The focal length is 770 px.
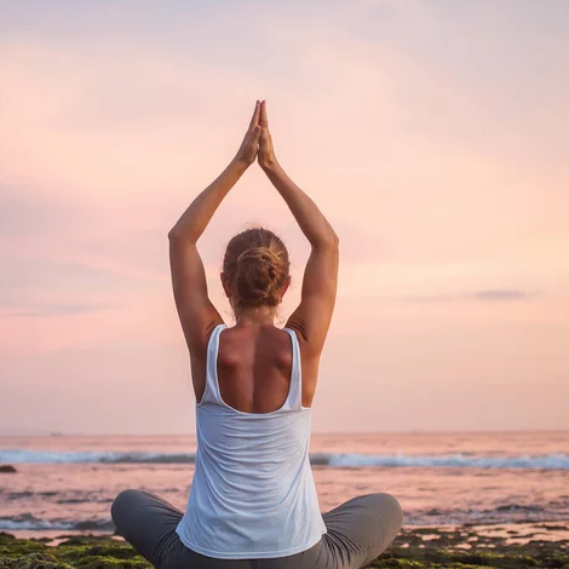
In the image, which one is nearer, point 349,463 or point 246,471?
point 246,471

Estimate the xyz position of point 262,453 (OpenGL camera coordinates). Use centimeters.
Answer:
(-10, -75, -344)

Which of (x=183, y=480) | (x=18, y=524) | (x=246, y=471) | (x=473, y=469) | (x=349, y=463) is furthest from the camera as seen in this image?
(x=349, y=463)

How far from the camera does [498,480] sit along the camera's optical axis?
63.4 ft

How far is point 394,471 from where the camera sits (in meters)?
23.6

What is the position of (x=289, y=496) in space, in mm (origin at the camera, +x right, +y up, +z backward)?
(24, -956, -3485)

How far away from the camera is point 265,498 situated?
3.45 m

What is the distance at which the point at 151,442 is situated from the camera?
145 ft

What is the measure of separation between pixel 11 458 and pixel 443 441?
22.5 m

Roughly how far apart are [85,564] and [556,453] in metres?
26.9

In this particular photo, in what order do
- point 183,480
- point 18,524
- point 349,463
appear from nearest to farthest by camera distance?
1. point 18,524
2. point 183,480
3. point 349,463

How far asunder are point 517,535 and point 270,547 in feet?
25.0

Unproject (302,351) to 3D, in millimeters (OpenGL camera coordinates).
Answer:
(79, -303, -3493)

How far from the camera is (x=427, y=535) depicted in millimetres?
9906

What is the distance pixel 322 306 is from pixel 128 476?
18.7 metres

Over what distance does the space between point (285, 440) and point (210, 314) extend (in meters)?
0.67

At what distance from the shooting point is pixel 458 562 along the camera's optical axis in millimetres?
7387

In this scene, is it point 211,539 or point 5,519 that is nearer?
point 211,539

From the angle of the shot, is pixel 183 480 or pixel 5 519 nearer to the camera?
pixel 5 519

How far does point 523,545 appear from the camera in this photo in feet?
29.7

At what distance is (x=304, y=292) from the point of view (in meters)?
3.70

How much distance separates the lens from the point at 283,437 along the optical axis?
11.4ft

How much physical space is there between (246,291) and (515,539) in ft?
24.9
